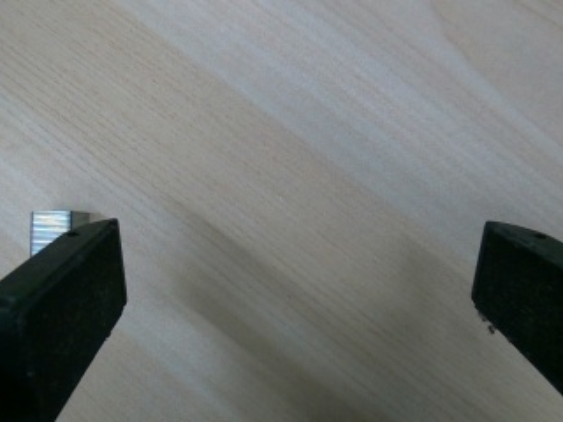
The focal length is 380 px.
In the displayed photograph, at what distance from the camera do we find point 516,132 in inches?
4.69

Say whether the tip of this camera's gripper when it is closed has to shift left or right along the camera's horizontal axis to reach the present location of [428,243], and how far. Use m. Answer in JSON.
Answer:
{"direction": "right", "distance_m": 0.040}

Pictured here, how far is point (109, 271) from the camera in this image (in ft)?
0.270

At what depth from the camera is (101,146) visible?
0.121 meters

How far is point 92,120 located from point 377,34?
0.314 ft

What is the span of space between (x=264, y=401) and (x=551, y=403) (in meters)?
0.084

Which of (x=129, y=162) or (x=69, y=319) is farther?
(x=129, y=162)

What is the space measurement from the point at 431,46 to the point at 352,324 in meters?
0.090

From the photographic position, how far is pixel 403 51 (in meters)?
0.121

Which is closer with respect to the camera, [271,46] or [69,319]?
[69,319]

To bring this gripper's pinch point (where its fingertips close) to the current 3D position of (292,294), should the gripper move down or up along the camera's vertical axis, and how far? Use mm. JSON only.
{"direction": "down", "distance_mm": 19}

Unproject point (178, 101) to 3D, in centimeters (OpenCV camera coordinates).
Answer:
(-3.3, -3.5, 12.2)

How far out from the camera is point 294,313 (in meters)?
0.117

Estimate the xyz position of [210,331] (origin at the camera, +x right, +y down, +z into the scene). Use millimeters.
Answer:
(-22, 37, 117)

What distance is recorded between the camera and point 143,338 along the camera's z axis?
0.117m

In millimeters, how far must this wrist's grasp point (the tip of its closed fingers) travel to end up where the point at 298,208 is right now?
10

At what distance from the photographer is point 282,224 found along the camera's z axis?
0.119 metres

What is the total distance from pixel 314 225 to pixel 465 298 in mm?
50

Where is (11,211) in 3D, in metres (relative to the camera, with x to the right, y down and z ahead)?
(-0.088, 0.000, 0.121)

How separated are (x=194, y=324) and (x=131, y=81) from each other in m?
0.081

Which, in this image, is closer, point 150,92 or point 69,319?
point 69,319

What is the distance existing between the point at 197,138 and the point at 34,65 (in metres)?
0.062

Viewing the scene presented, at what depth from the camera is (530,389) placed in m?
0.115

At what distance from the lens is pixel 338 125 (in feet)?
0.395

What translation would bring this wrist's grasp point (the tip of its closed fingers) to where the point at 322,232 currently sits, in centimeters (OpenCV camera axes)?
(0.9, 0.0, 0.6)
